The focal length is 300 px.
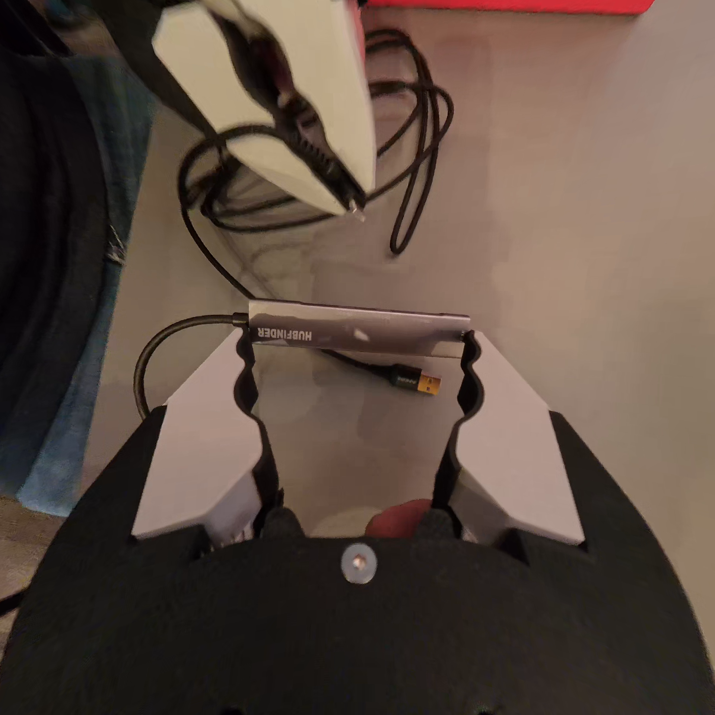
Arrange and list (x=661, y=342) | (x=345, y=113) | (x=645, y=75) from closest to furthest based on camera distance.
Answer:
(x=345, y=113)
(x=661, y=342)
(x=645, y=75)

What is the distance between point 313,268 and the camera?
0.210 m

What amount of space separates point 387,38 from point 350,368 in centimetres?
25.6

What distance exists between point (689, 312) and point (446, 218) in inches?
5.89

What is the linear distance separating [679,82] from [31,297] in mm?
482

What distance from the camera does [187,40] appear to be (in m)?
0.111

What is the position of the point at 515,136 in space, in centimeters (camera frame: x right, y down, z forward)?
(10.8, -15.1, 20.4)

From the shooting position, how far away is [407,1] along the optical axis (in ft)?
0.752

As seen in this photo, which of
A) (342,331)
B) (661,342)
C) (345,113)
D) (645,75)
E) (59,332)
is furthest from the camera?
(59,332)

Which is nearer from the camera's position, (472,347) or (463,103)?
(472,347)

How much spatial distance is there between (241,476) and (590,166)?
264mm

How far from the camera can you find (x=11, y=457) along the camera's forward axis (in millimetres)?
258

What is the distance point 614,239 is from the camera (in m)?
0.184

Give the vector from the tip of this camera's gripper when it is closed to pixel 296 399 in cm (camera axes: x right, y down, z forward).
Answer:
(-4.0, 4.2, 4.4)

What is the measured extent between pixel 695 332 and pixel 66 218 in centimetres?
45.2

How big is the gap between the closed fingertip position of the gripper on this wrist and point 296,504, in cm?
11.7

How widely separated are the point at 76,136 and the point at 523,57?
36.7 centimetres

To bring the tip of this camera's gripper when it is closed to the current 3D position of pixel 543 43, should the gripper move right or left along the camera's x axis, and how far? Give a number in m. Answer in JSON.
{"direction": "right", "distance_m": 0.132}

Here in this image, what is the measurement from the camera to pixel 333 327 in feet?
0.469

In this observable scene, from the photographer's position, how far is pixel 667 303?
174mm

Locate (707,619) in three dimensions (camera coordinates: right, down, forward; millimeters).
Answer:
(174, 130, 149)

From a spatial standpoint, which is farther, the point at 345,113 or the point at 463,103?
the point at 463,103

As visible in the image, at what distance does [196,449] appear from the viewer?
0.240 feet

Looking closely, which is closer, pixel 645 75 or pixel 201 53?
pixel 201 53

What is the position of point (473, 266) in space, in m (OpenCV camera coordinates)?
(0.075, -0.059, 0.194)

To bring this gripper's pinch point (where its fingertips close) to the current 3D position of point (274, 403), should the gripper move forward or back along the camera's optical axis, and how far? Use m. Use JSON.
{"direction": "forward", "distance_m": 0.045}

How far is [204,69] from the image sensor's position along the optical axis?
0.375 ft
